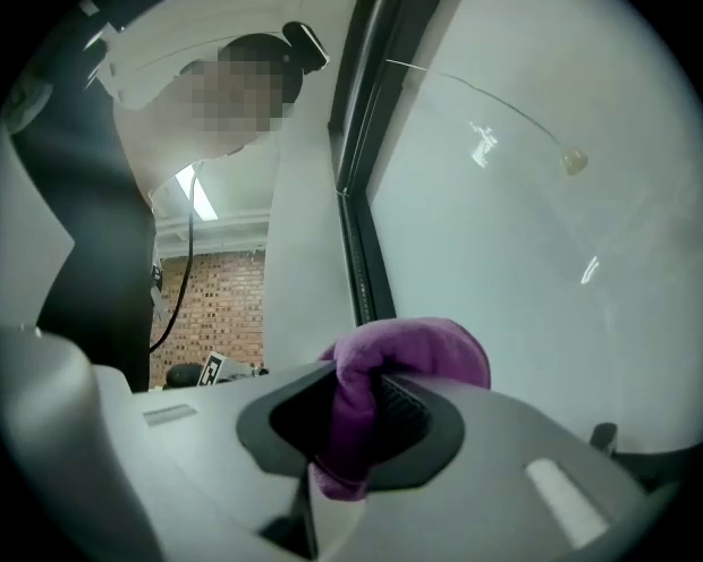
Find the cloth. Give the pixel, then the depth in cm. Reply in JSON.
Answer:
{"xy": [422, 346], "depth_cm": 9.1}

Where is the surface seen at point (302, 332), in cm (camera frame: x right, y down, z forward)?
(-14.8, 15.5, 49.3)

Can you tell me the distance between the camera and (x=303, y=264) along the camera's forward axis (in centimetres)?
57.0

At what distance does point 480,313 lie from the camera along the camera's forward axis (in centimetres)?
21.8

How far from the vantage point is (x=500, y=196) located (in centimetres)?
16.3

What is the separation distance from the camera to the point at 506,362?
172mm

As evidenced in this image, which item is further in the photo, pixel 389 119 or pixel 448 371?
pixel 389 119

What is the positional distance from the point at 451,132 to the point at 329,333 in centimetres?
55.5

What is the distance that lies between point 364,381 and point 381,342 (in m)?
0.024

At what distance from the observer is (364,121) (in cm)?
38.6

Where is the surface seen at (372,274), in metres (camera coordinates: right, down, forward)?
(0.061, -0.018, 0.495)

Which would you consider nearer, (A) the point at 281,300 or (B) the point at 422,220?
(B) the point at 422,220

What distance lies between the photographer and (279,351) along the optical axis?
0.463 metres

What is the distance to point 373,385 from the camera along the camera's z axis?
90mm

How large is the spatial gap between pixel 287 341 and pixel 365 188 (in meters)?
0.598

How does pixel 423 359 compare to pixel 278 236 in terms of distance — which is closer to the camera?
pixel 423 359

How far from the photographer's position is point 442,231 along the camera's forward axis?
276mm

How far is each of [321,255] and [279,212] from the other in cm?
25.8
